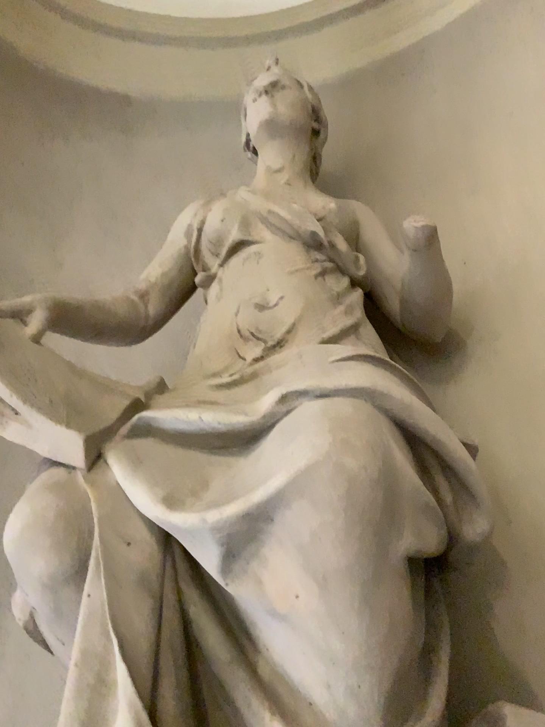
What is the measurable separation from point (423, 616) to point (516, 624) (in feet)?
2.57

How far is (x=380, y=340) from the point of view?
2465 mm

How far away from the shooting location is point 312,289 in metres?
1.96

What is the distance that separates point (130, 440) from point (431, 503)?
685mm

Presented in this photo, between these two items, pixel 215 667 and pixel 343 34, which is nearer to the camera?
pixel 215 667

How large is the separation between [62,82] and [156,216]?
0.99 m

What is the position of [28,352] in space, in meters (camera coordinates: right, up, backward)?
(-0.62, 0.02, -1.53)

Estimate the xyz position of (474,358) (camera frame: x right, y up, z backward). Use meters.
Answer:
(0.77, 0.01, -2.34)

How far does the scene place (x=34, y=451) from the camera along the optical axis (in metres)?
1.44

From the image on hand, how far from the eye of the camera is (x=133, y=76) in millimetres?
3543

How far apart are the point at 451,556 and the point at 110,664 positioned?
96 centimetres

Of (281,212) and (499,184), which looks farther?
(499,184)

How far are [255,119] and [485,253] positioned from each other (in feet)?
3.57

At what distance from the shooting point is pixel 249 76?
368 cm

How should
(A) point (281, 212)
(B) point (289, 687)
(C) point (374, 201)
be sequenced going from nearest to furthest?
(B) point (289, 687)
(A) point (281, 212)
(C) point (374, 201)

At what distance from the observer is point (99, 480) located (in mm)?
1305

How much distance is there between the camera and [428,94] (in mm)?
3012

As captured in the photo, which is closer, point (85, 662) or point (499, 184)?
point (85, 662)

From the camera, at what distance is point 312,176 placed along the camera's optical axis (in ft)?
10.1

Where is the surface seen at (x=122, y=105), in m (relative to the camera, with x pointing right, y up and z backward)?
(-0.86, 1.46, -3.46)

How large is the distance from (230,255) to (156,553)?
121 cm

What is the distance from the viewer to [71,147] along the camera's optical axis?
3223 mm

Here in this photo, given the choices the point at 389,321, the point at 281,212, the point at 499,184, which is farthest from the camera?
the point at 499,184
